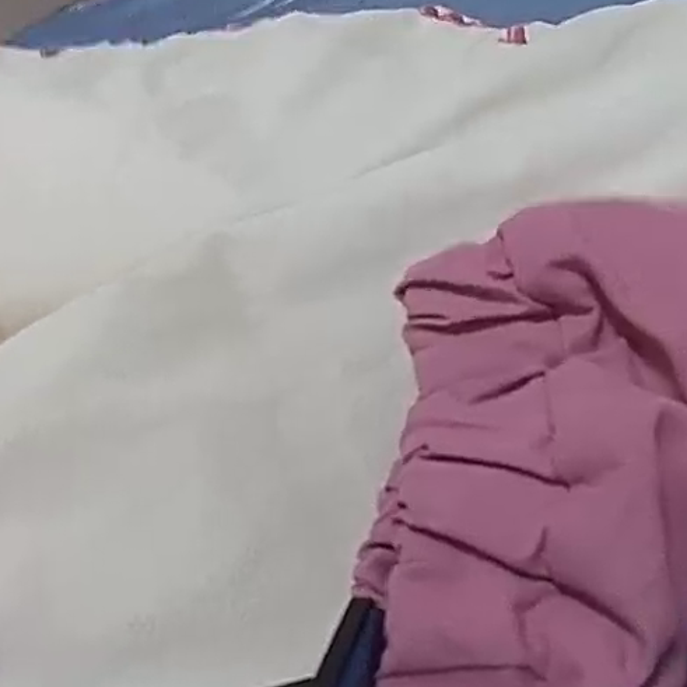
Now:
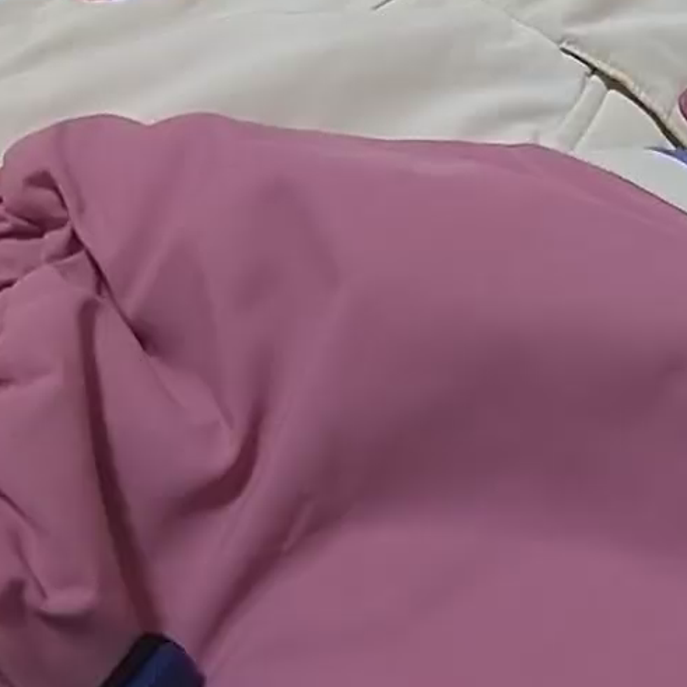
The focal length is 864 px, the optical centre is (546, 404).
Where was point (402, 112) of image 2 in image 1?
out of view
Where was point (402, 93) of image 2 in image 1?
out of view
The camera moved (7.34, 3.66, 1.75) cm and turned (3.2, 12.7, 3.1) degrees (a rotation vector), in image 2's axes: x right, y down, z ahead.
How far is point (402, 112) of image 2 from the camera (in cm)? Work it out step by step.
In image 1: out of view, so can't triangulate
Estimated depth ~ 23.2 cm
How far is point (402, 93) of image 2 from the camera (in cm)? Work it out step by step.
In image 1: out of view, so can't triangulate
Estimated depth ~ 23.4 cm
